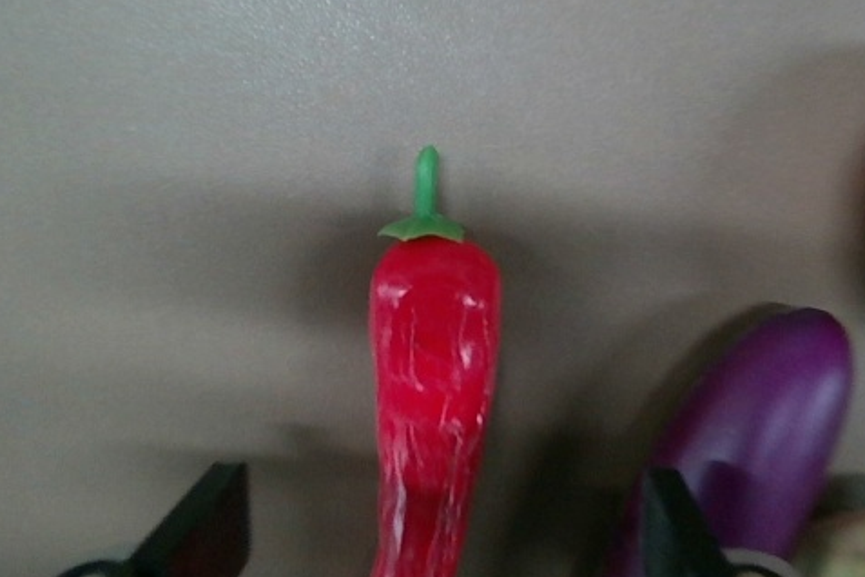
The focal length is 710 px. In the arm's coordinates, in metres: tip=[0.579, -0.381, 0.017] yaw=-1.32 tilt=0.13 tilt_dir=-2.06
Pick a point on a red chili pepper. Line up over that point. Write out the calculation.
Red chili pepper: at (432, 374)
Going straight down, the gripper lands at: (447, 479)
Error right in the image ≈ -0.003 m
Error up in the image ≈ 0.025 m
Image right, in the arm's axes = (cos(yaw), sin(yaw)) = (cos(-1.32), sin(-1.32)) = (0.248, -0.969)
Image up, in the arm's axes = (-sin(yaw), cos(yaw)) = (0.969, 0.248)
Move = error right × image right + error up × image up = -0.003 × (0.248, -0.969) + 0.025 × (0.969, 0.248) = (0.023, 0.009) m
Goal = tip + move = (0.579, -0.381) + (0.023, 0.009) = (0.602, -0.372) m
Length of the move = √(0.023² + 0.009²) = 0.025 m
Lined up already (within 0.02 m)? 0.025 ≥ 0.02, so no
